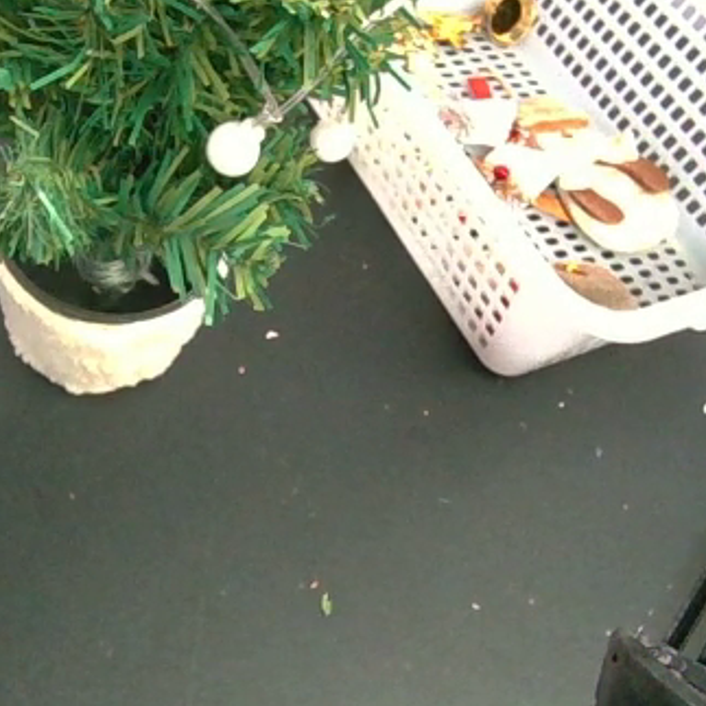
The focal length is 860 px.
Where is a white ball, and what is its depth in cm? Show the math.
Location: (234, 143)
Opposite edges: (206, 148), (261, 148)
Apparent size = 261 - 206 = 55 px
Real size ≈ 1.5 cm
Distance = focal length * real size / apparent size = 860 * 1.5 / 55 = 23.5 cm
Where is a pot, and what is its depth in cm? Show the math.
Location: (95, 350)
Opposite edges: (5, 320), (177, 354)
Apparent size = sqrt((177 - 5)^2 + (354 - 320)^2) = 175 px
Real size ≈ 7.6 cm
Distance = focal length * real size / apparent size = 860 * 7.6 / 175 = 37.3 cm
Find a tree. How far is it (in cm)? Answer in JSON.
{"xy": [36, 22], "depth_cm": 21.8}
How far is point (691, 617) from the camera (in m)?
0.405
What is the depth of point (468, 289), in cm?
42.4
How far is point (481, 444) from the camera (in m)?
0.428
